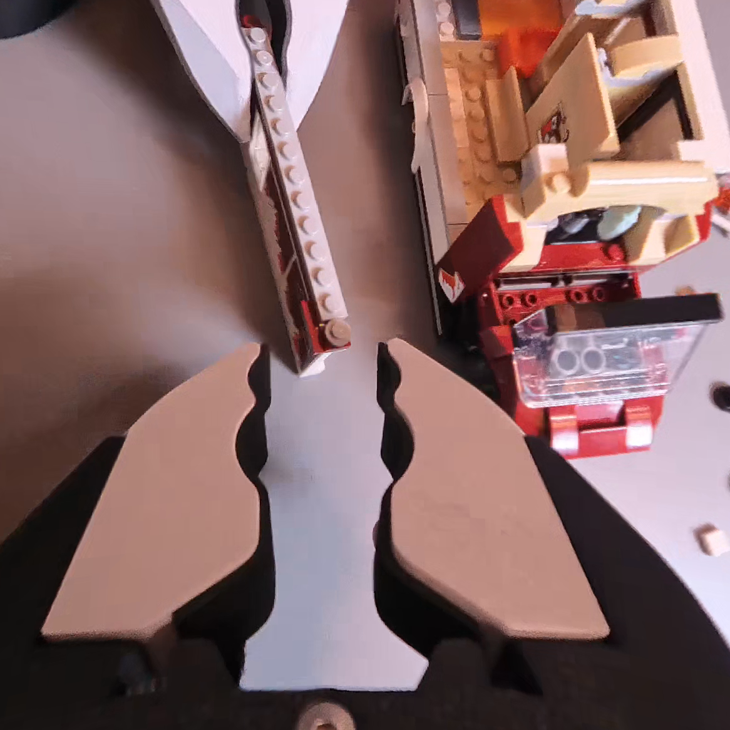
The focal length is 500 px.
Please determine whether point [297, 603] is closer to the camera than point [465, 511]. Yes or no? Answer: No
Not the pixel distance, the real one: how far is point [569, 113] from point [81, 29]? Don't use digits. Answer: Eighteen centimetres
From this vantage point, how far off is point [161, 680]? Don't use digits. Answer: Six centimetres
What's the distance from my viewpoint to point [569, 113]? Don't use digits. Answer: Sixteen centimetres
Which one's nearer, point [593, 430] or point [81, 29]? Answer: Point [593, 430]
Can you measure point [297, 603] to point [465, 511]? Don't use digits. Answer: Eleven centimetres
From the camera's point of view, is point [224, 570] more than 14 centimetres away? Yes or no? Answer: No
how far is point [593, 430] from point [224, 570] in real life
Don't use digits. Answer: Twelve centimetres
